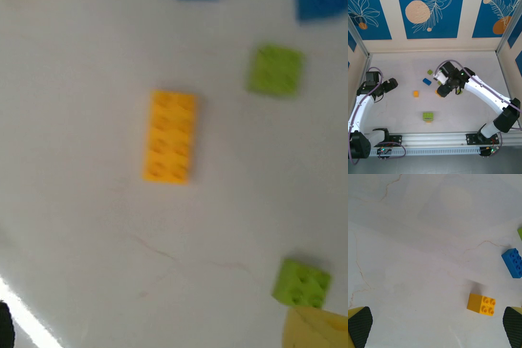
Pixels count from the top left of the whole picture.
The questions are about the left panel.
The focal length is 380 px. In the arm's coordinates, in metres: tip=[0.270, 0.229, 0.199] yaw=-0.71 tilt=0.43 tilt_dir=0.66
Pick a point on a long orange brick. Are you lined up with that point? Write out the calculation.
Long orange brick: pixel (170, 136)
Where the gripper would land: (122, 219)
Offset right in the image: about 0.032 m
Offset up in the image: about 0.061 m
Image right, in the arm's axes = (cos(yaw), sin(yaw)) = (cos(-0.71), sin(-0.71)) = (0.758, -0.652)
Image up, in the arm's axes = (-sin(yaw), cos(yaw)) = (0.652, 0.758)
Move = offset right * image right + offset up * image up = 0.032 * (0.758, -0.652) + 0.061 * (0.652, 0.758) = (0.064, 0.025) m
Goal = tip + move = (0.270, 0.229) + (0.064, 0.025) = (0.334, 0.254) m
Distance to move = sqrt(0.064^2 + 0.025^2) = 0.069 m
Lined up (within 0.02 m)? 0.069 >= 0.02, so no
